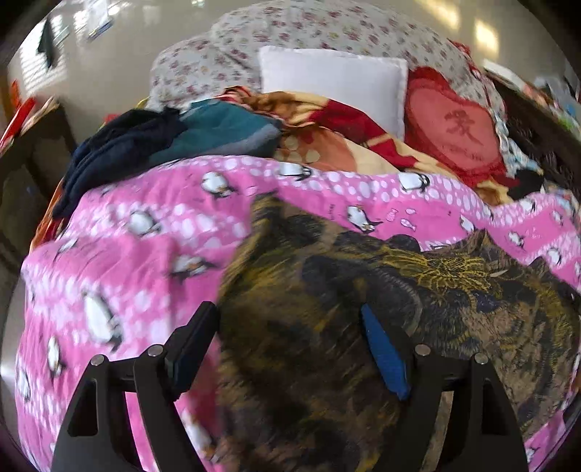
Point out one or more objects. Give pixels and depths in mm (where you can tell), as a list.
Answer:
- pink penguin-print blanket (145, 236): 193 mm
- white square pillow (334, 80): 417 mm
- dark brown-and-gold patterned garment (327, 309)
- red heart-shaped cushion (454, 131): 427 mm

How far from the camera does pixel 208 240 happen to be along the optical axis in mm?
203

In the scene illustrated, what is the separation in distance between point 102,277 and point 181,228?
0.101 meters

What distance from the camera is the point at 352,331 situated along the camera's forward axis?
0.104 meters

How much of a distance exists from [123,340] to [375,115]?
0.595 m

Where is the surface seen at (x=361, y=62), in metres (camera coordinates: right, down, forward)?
(0.183, -0.462, 0.408)

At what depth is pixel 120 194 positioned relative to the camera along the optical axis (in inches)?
9.19

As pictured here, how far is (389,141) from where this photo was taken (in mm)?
387

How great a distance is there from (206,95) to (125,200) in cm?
44.6

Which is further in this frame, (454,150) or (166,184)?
(454,150)

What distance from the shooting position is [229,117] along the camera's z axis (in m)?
0.387

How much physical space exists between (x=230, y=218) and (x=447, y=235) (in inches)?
10.57

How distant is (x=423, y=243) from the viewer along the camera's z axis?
23.6cm

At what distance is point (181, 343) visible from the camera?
0.243 ft

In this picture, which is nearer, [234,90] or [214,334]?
[214,334]

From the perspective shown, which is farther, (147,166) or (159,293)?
(147,166)

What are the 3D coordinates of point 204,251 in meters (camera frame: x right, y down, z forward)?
(-0.071, 0.006, 0.177)

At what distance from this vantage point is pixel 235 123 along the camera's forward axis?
37.2 cm
